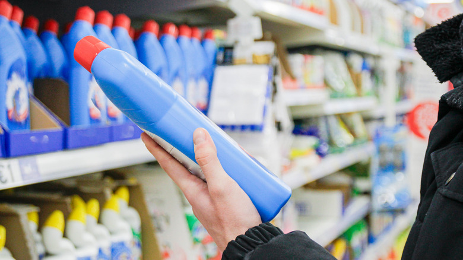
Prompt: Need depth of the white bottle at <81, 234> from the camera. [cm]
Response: about 180.5 centimetres

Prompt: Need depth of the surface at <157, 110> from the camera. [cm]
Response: about 142.9 centimetres

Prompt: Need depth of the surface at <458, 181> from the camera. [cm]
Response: about 132.7 centimetres

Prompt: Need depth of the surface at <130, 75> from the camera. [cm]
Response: about 139.6 centimetres

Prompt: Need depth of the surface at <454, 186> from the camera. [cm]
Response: about 133.1 centimetres

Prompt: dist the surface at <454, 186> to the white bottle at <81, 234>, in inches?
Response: about 38.8 inches

